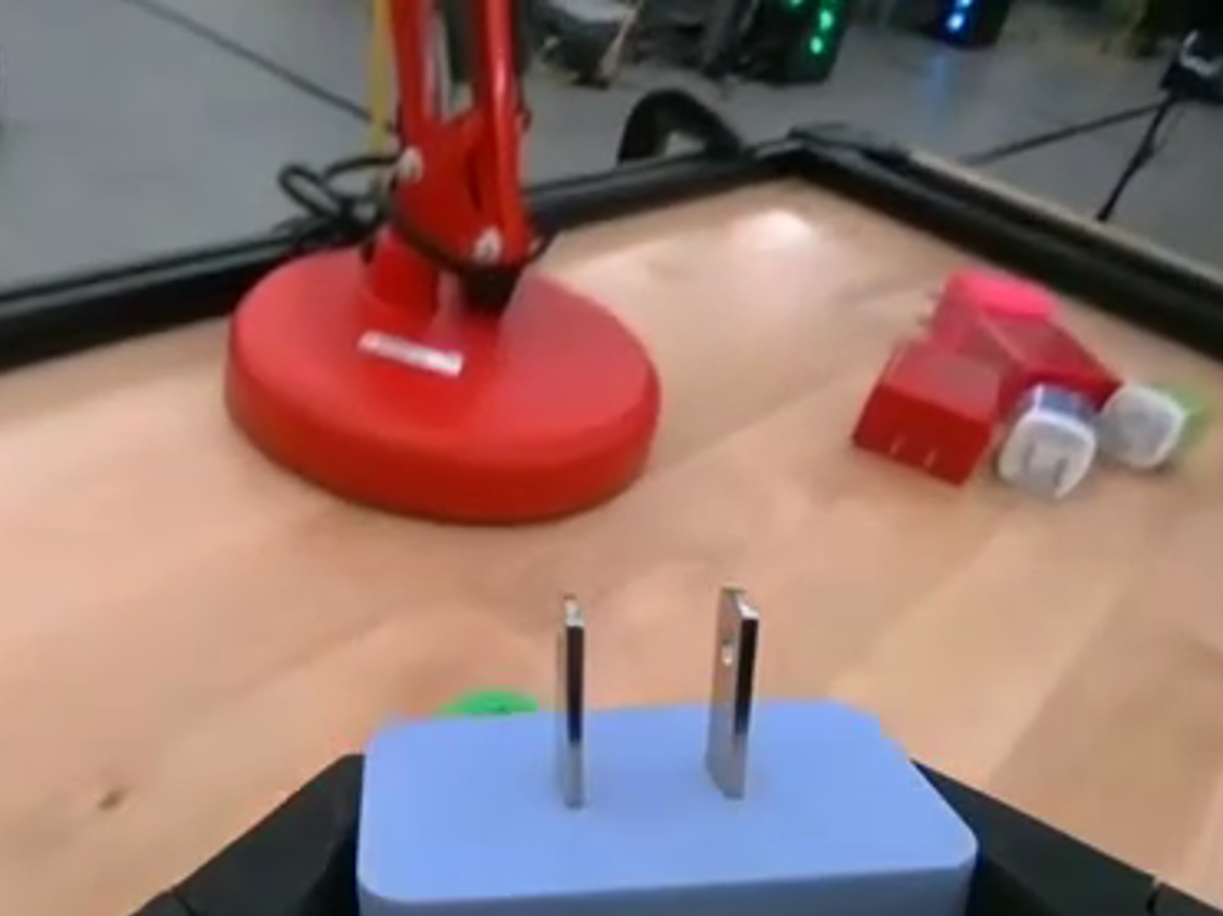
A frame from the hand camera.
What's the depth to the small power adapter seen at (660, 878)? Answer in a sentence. The depth is 7.6 cm.
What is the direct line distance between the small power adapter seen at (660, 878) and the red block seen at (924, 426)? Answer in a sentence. They're about 35.1 cm apart.
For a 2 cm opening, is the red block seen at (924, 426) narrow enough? no
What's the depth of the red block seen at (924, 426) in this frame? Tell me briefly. 38.8 cm from the camera.
